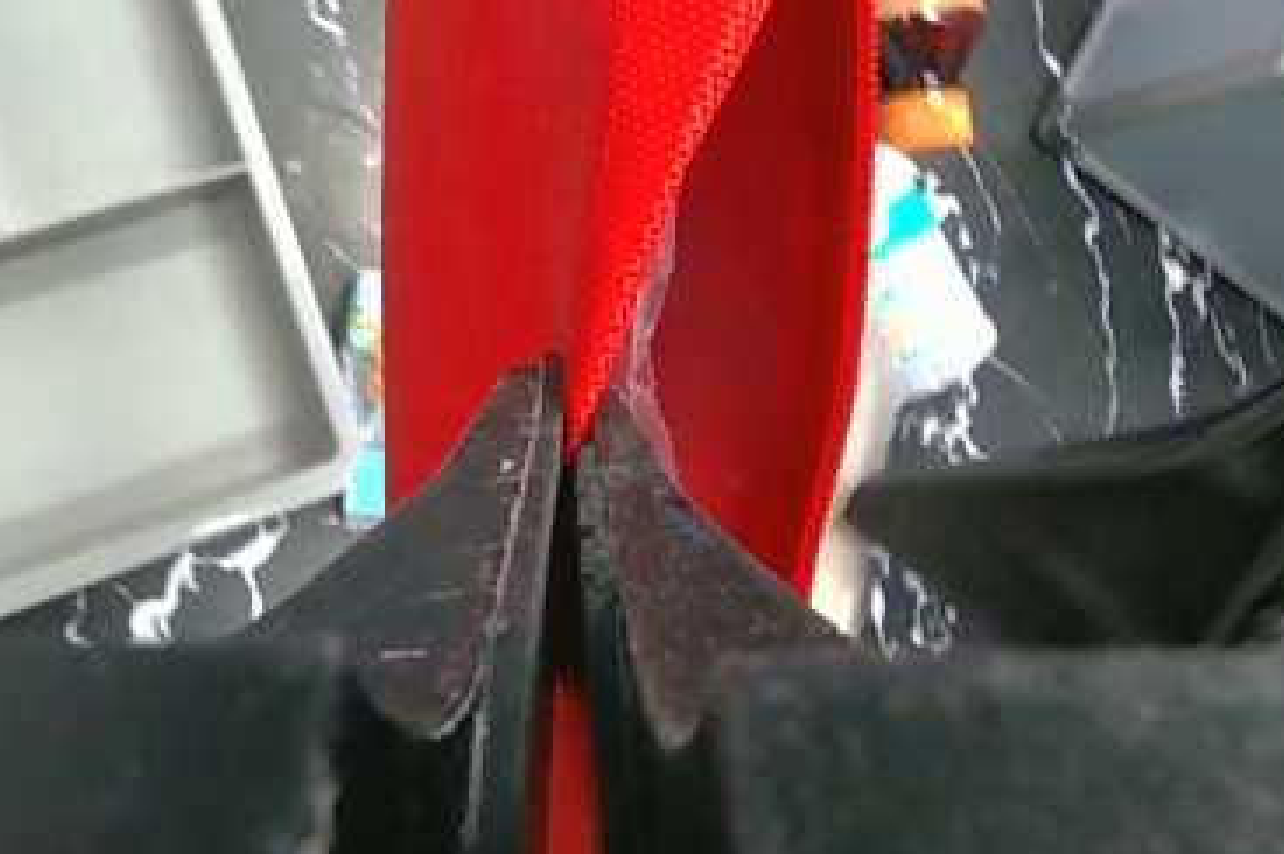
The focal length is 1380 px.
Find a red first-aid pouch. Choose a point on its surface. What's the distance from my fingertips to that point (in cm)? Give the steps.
Where the fingertips would meet: at (566, 401), depth ≈ 14.9 cm
Red first-aid pouch: at (628, 43), depth ≈ 12.3 cm
Ahead = object depth − fingertip depth = 12.3 − 14.9 = -2.6 cm
Right of the fingertips ≈ 0.6 cm
Down from the fingertips ≈ -3.5 cm
Total distance = √(ahead² + right² + down²) = √((-2.6)² + 0.6² + (-3.5)²) = 4.4 cm
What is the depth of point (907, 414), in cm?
43.8
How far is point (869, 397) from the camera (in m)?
0.414
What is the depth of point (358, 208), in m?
0.395
